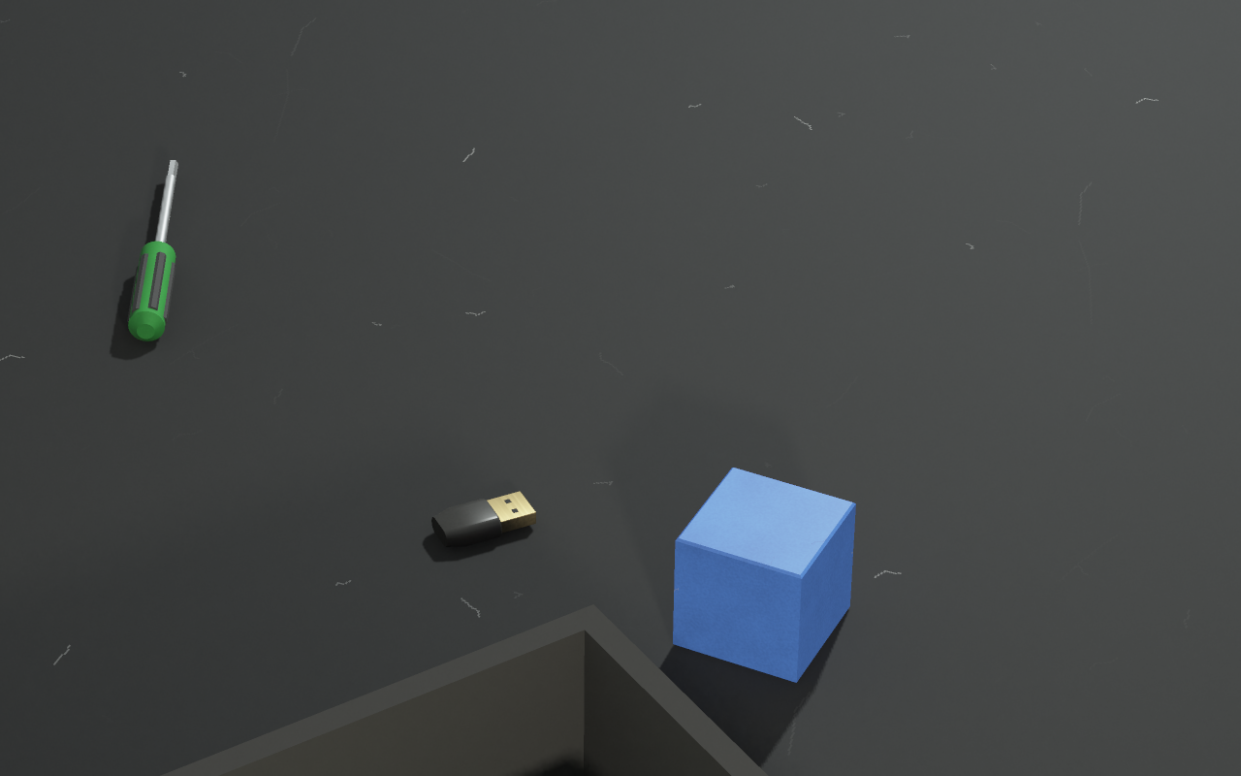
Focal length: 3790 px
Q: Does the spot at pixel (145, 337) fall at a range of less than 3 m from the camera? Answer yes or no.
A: yes
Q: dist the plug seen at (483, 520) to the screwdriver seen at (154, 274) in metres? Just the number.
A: 0.168
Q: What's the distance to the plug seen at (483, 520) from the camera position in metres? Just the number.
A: 1.145
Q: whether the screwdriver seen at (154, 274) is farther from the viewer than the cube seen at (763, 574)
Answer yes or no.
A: yes
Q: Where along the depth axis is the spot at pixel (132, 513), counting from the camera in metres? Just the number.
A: 1.158
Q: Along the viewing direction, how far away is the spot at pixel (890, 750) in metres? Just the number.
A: 1.072
